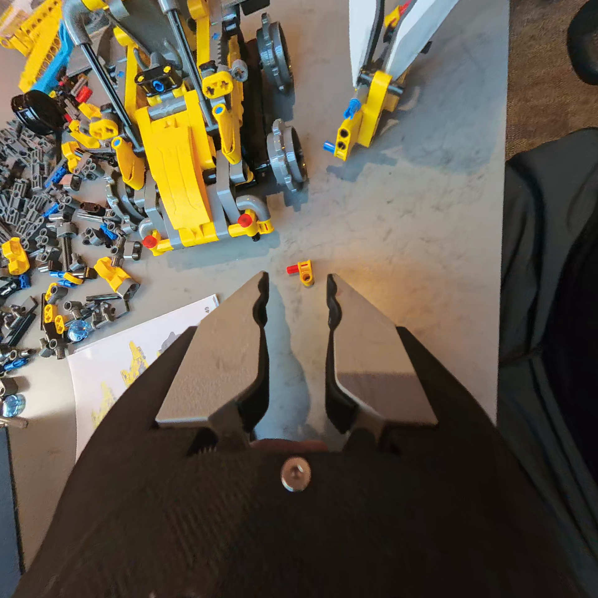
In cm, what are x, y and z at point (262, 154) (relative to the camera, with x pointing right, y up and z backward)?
(-2.3, 9.2, -16.0)

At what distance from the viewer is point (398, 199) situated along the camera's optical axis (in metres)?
0.15

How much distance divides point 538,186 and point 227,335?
27.9 centimetres

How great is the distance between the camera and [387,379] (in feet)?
0.24

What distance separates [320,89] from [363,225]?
111 mm

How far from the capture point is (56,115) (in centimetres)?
23.3

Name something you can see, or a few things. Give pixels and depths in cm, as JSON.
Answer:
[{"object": "half-built yellow tracked vehicle", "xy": [194, 135], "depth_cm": 13.9}, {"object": "open instruction booklet", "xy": [129, 349], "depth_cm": 18.0}, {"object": "grey worktop", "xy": [404, 226], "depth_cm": 15.1}, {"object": "red pin", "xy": [301, 269], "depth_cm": 15.4}]

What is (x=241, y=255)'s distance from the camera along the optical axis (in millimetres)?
174

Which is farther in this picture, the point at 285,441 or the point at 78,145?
the point at 78,145

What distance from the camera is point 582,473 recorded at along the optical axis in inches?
6.81

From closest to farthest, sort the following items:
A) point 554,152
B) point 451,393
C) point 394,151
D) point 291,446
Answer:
point 451,393
point 291,446
point 394,151
point 554,152

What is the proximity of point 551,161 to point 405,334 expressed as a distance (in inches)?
9.70

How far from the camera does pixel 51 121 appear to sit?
22.9cm

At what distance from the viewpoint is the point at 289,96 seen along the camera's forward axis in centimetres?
18.7

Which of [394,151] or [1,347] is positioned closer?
[394,151]

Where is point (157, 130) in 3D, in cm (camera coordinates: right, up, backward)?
(-8.0, 9.5, -14.1)

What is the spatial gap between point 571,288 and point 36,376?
41.0cm

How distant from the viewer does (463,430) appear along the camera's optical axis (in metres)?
0.06
